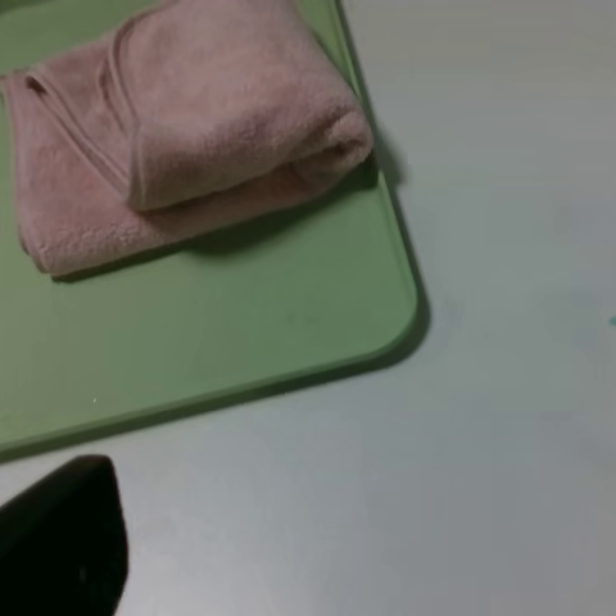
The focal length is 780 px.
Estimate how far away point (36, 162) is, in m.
0.454
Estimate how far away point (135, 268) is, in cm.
42.7
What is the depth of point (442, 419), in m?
0.368
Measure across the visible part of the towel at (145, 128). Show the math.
Actual span ≈ 19.6 cm
Opposite edges: (15, 170), (336, 69)
Span in pixels = √((336 − 15)² + (170 − 69)²) = 337 px
